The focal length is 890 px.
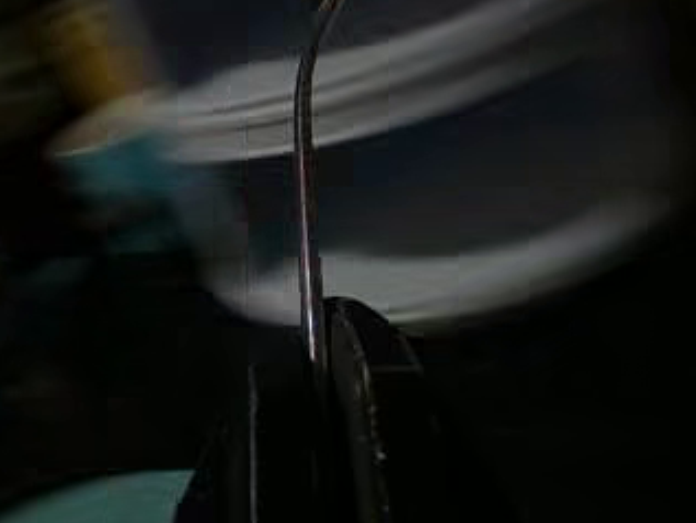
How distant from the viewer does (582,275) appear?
0.364m

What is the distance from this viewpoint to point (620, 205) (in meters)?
0.362

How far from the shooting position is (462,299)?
372 mm

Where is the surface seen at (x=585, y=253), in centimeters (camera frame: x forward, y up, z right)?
(36.3, 0.4, 9.3)

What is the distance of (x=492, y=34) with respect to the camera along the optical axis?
0.315 m

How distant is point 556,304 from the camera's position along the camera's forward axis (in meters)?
0.365

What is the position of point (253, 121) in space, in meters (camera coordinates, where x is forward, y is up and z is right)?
(0.358, 0.057, -0.038)

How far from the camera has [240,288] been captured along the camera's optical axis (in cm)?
43.3

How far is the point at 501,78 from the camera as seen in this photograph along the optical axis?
32.2cm

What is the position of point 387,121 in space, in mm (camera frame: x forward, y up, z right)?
(330, 52, 14)

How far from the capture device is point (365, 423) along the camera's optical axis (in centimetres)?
8.2

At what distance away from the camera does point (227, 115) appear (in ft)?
1.191
